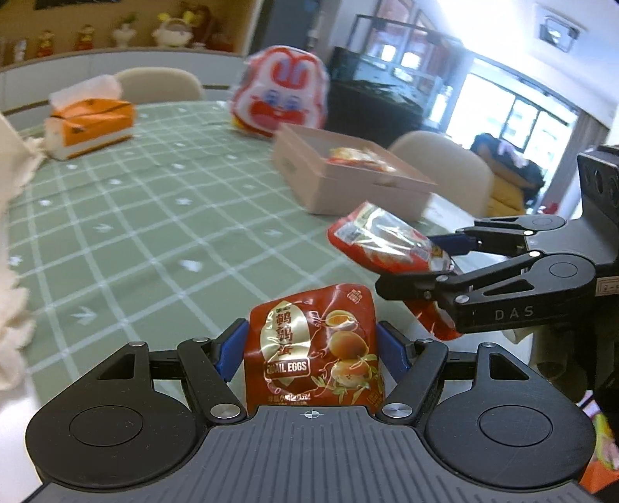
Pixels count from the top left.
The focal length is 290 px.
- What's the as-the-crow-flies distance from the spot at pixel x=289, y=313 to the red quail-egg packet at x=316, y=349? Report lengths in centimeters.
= 2.3
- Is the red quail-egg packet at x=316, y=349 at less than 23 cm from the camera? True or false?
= true
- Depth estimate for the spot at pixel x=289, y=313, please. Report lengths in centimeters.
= 14.1
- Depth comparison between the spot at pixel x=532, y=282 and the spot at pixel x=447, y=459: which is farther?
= spot at pixel x=532, y=282
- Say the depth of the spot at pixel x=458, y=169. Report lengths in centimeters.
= 82.1
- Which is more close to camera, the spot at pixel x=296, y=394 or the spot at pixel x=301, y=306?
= spot at pixel x=296, y=394
